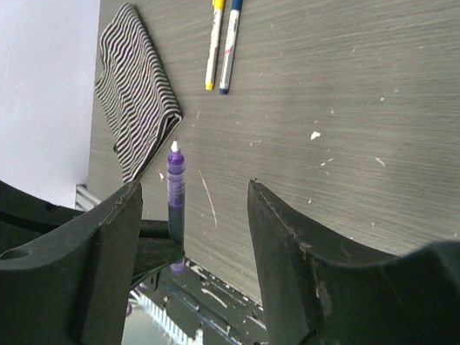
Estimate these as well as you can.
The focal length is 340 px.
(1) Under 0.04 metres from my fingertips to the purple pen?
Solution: Yes.
